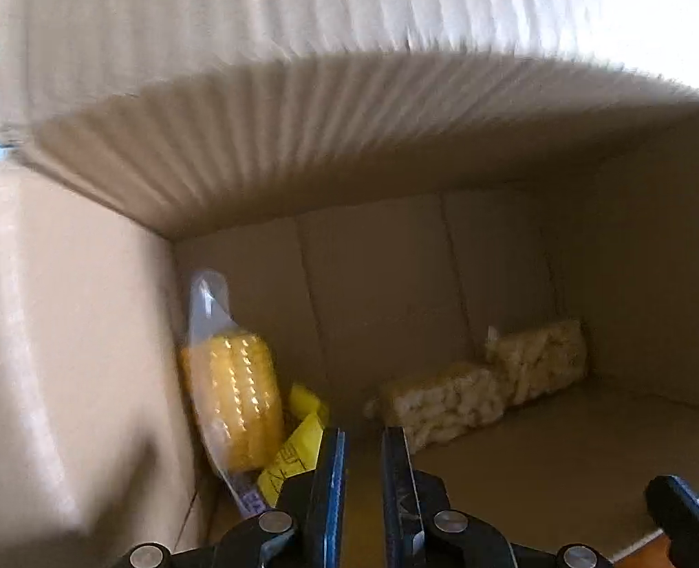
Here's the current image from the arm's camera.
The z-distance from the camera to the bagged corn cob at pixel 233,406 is 19.3 centimeters.
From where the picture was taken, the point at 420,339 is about 26.4 centimeters away.
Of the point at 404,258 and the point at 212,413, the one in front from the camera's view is the point at 212,413.
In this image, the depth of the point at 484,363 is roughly 24.5 centimeters.
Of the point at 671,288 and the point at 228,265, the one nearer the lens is the point at 671,288.
